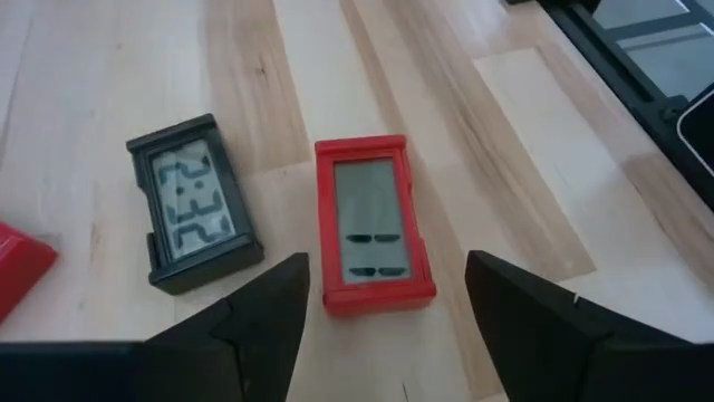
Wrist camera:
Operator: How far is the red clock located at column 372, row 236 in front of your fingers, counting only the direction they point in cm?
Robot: 1.6
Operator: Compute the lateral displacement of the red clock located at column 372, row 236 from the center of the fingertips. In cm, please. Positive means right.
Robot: -0.6
